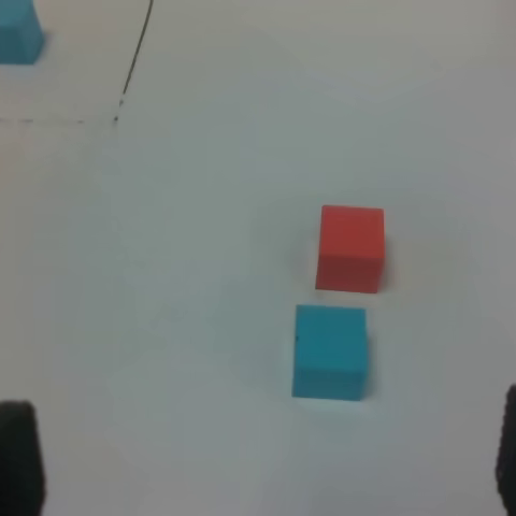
Operator: Cropping slivers off the image's upper edge, which object is lost sooner, the red block at pixel <353, 233> or the blue block at pixel <331, 346>?
Robot: the red block
Operator: To put the red block at pixel <353, 233> at the image centre by sliding the object itself, should it move right or left?
Robot: left
Operator: If you swept your eyes down from the top edge of the picture, which of the blue block at pixel <331, 346> or the red block at pixel <353, 233> would you come to first?
Robot: the red block
